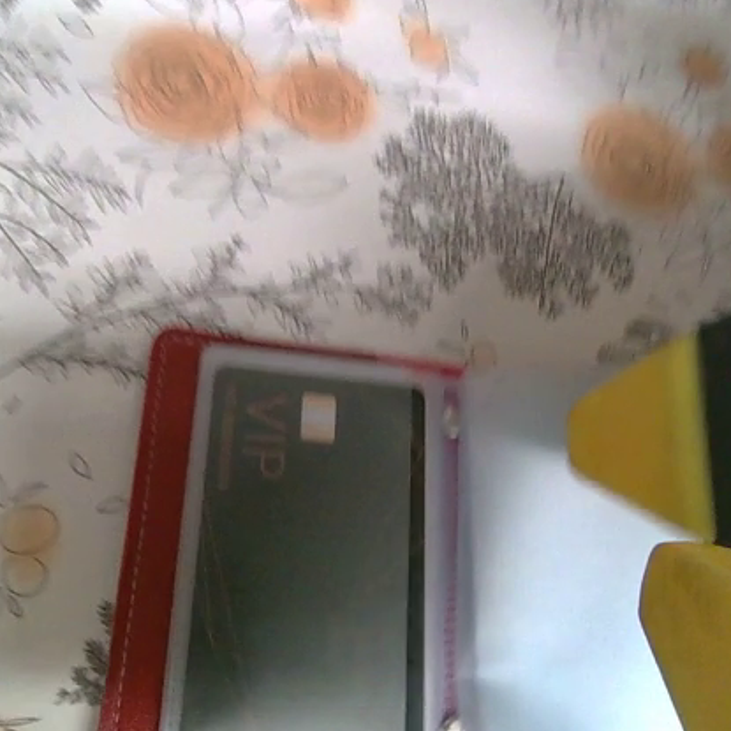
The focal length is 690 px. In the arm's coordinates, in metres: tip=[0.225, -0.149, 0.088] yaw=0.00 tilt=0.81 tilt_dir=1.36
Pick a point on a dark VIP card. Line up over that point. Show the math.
Dark VIP card: pixel (307, 612)
Going straight down, the gripper lands at: (241, 573)
Offset right in the picture ≈ 0.015 m
Offset up in the picture ≈ -0.008 m
Picture right, in the arm's axes = (cos(yaw), sin(yaw)) = (cos(0.00), sin(0.00)) = (1.000, 0.000)
Picture up, in the arm's axes = (-sin(yaw), cos(yaw)) = (0.000, 1.000)
Move = offset right × picture right + offset up × picture up = 0.015 × (1.000, 0.000) + (-0.008) × (0.000, 1.000) = (0.015, -0.008) m
Target = tip + move = (0.225, -0.149) + (0.015, -0.008) = (0.240, -0.157) m
Distance to move = √(0.015² + (-0.008)²) = 0.017 m
Lined up to begin with (within 0.02 m)? 0.017 < 0.02, so yes
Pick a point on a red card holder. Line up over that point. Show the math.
Red card holder: pixel (138, 652)
Going straight down, the gripper lands at: (241, 573)
Offset right in the picture ≈ -0.023 m
Offset up in the picture ≈ -0.016 m
Picture right, in the arm's axes = (cos(yaw), sin(yaw)) = (cos(0.00), sin(0.00)) = (1.000, 0.000)
Picture up, in the arm's axes = (-sin(yaw), cos(yaw)) = (0.000, 1.000)
Move = offset right × picture right + offset up × picture up = -0.023 × (1.000, 0.000) + (-0.016) × (0.000, 1.000) = (-0.023, -0.016) m
Target = tip + move = (0.225, -0.149) + (-0.023, -0.016) = (0.202, -0.165) m
Distance to move = √((-0.023)² + (-0.016)²) = 0.028 m
Lined up to begin with (within 0.02 m)? 0.028 ≥ 0.02, so no
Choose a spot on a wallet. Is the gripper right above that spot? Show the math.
Wallet: pixel (372, 559)
Going straight down, the gripper lands at: (241, 573)
Offset right in the picture ≈ 0.031 m
Offset up in the picture ≈ 0.003 m
Picture right, in the arm's axes = (cos(yaw), sin(yaw)) = (cos(0.00), sin(0.00)) = (1.000, 0.000)
Picture up, in the arm's axes = (-sin(yaw), cos(yaw)) = (0.000, 1.000)
Move = offset right × picture right + offset up × picture up = 0.031 × (1.000, 0.000) + 0.003 × (0.000, 1.000) = (0.031, 0.003) m
Target = tip + move = (0.225, -0.149) + (0.031, 0.003) = (0.256, -0.146) m
Distance to move = √(0.031² + 0.003²) = 0.031 m
Lined up (within 0.02 m)? 0.031 ≥ 0.02, so no
